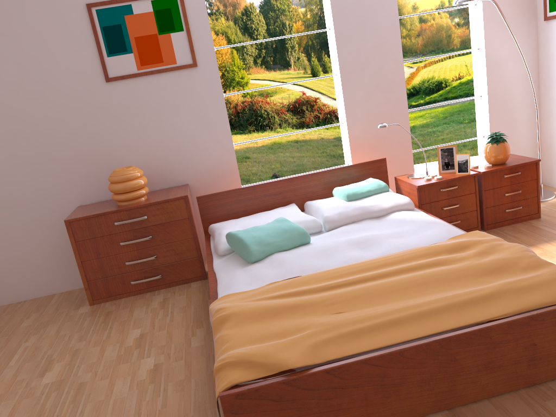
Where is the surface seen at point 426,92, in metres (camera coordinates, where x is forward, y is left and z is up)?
(5.68, -1.75, 1.37)

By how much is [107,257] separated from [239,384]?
190 centimetres

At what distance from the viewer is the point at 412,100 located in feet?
18.8

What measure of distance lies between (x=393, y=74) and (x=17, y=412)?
10.6 ft

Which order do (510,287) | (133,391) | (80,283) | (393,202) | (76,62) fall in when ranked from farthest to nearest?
(80,283), (76,62), (393,202), (133,391), (510,287)

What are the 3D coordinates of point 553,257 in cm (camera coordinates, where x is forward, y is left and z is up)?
(279, -160, -28)

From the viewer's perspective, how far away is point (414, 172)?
3545 mm

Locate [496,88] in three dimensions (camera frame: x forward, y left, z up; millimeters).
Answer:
(3878, -1760, 969)

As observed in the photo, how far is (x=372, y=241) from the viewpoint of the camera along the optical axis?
2.66m

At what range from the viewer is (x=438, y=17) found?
5439 millimetres

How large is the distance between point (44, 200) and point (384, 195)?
241 centimetres

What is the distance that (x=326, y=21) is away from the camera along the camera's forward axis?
12.1 feet

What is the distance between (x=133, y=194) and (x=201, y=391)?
61.7 inches

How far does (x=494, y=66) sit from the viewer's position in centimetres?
383

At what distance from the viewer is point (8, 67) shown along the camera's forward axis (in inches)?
128

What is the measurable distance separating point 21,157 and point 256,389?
2.66 meters

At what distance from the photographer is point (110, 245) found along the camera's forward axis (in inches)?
127

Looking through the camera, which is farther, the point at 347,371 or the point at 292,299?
the point at 292,299

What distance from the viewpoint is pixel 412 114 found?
576cm

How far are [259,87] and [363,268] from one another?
12.4 ft

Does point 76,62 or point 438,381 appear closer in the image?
point 438,381

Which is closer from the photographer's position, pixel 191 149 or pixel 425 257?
pixel 425 257

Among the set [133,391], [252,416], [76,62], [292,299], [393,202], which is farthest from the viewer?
[76,62]
